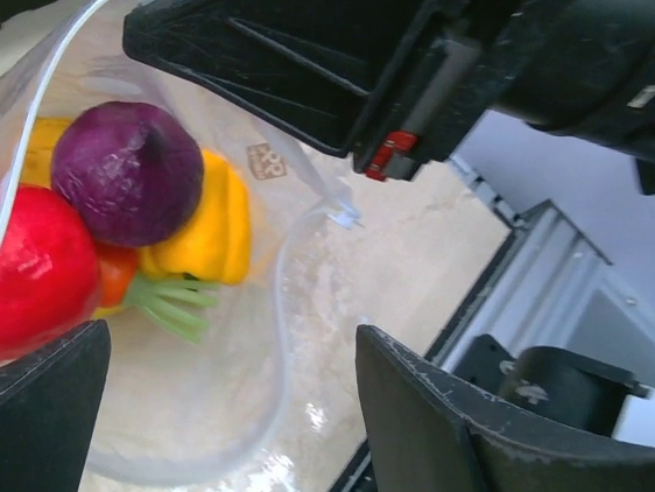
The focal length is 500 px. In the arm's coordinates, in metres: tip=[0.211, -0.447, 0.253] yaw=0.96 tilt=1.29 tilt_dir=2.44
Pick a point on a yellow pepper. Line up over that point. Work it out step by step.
Yellow pepper: at (206, 253)
Going straight down, the gripper lands at: (142, 420)
Offset right in the picture ≈ 0.014 m
Offset up in the picture ≈ 0.077 m
Picture right, in the arm's axes = (cos(yaw), sin(yaw)) = (cos(0.96), sin(0.96)) = (0.574, 0.819)
Picture up, in the arm's axes = (-sin(yaw), cos(yaw)) = (-0.819, 0.574)
Move = offset right × picture right + offset up × picture up = 0.014 × (0.574, 0.819) + 0.077 × (-0.819, 0.574) = (-0.055, 0.056) m
New position = tip + move = (0.211, -0.447) + (-0.055, 0.056) = (0.156, -0.391) m
Length of the move = √((-0.055)² + 0.056²) = 0.078 m
Lined up before moving (within 0.02 m)? 0.078 ≥ 0.02, so no
